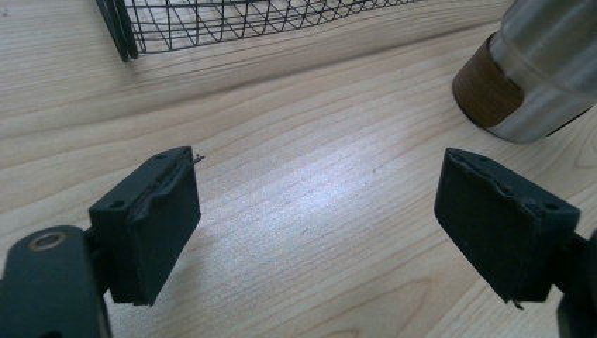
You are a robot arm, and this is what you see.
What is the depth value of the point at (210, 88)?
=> 16.1 centimeters, roughly.
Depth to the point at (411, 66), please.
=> The camera is 20.7 centimeters from the point at (411, 66).
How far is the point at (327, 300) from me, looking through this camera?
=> Estimated at 12.1 centimeters.
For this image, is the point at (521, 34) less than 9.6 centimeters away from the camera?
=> no
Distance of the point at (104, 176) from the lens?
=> Roughly 12.8 centimeters.
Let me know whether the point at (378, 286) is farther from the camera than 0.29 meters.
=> no
